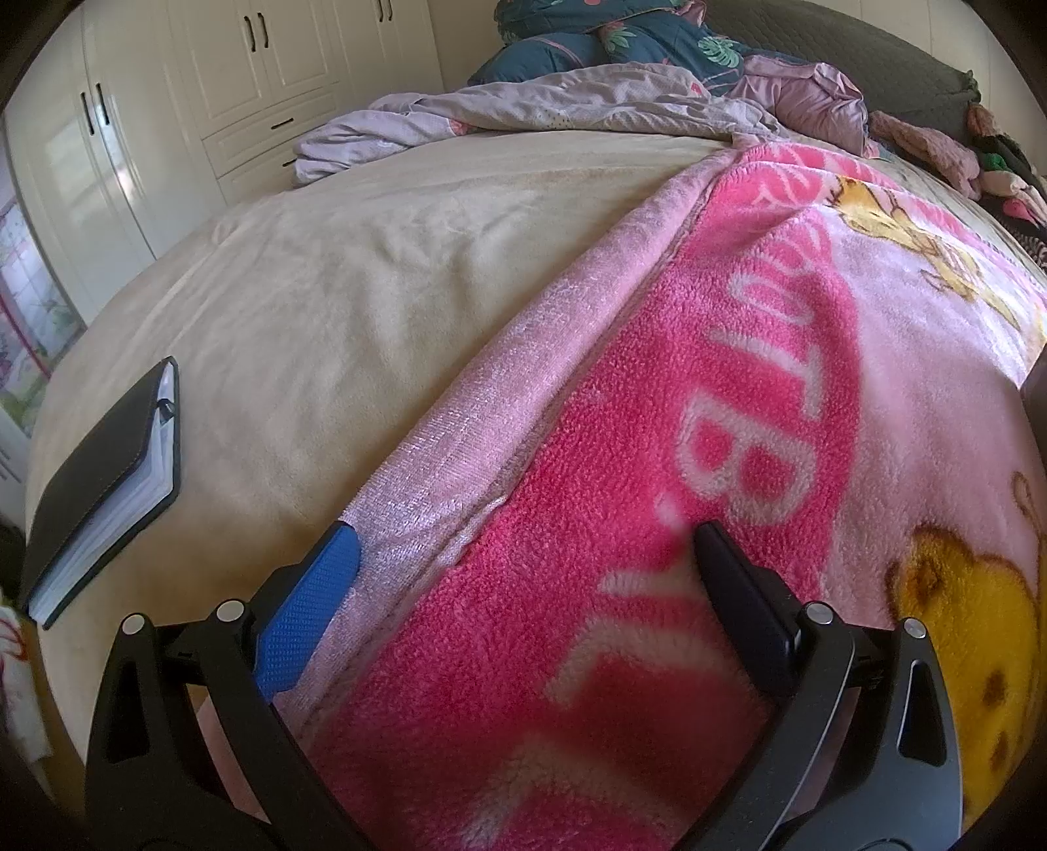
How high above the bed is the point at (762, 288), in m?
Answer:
0.020 m
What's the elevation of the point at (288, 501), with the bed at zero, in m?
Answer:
0.000 m
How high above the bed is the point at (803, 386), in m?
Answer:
0.016 m
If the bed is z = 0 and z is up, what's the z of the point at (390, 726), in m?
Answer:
0.016 m
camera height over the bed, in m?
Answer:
0.104 m
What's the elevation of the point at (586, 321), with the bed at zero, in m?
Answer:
0.016 m
